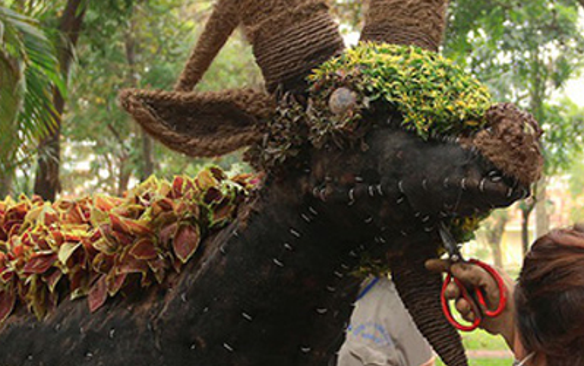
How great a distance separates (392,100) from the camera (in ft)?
7.07

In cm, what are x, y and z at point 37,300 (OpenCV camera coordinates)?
(-73, 34, 293)

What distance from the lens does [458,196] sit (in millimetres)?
2012

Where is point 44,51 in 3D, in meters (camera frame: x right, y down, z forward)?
(-1.85, -0.99, 7.65)

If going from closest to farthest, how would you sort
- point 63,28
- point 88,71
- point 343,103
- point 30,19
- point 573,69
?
point 343,103
point 30,19
point 63,28
point 88,71
point 573,69

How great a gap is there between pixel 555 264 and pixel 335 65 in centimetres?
79

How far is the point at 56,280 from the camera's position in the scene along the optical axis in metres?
2.89

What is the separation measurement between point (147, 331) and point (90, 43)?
14210mm

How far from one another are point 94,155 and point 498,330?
30666mm

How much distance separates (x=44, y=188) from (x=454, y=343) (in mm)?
11851

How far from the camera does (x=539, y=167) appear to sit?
2.04 m

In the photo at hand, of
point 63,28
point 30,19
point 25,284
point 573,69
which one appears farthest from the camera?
point 573,69

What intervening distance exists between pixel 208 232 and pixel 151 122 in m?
0.38

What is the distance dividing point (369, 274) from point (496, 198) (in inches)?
19.9

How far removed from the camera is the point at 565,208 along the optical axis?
6604 cm

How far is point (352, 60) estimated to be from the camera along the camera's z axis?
7.48ft

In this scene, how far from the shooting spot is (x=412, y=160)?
6.90 ft

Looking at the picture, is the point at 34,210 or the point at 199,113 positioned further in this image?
the point at 34,210

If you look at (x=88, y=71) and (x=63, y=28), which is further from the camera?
(x=88, y=71)

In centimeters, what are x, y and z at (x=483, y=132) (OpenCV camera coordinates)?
(40, -10, 203)

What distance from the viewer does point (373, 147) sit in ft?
7.18

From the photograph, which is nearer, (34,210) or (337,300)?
(337,300)

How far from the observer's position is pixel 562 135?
80.6 feet
